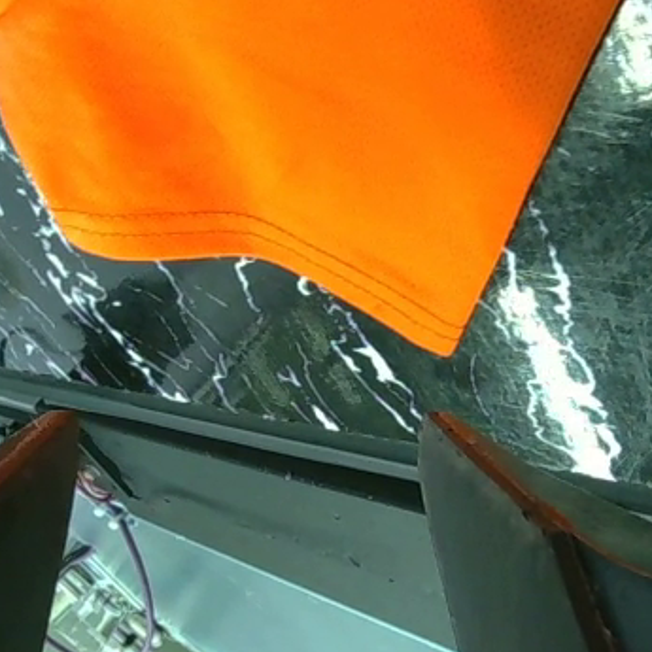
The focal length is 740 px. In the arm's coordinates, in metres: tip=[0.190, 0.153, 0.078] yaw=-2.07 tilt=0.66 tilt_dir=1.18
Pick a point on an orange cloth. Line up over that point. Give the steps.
Orange cloth: pixel (312, 70)
Spot straight below the gripper: (412, 235)
Error right in the picture ≈ -0.030 m
Error up in the picture ≈ 0.035 m
Picture right, in the arm's axes = (cos(yaw), sin(yaw)) = (cos(-2.07), sin(-2.07)) = (-0.479, -0.878)
Picture up, in the arm's axes = (-sin(yaw), cos(yaw)) = (0.878, -0.479)
Move = error right × picture right + error up × picture up = -0.030 × (-0.479, -0.878) + 0.035 × (0.878, -0.479) = (0.045, 0.010) m
New position = tip + move = (0.190, 0.153) + (0.045, 0.010) = (0.235, 0.163) m
Length of the move = √(0.045² + 0.010²) = 0.046 m
Lined up before the move (within 0.02 m)? 0.046 ≥ 0.02, so no
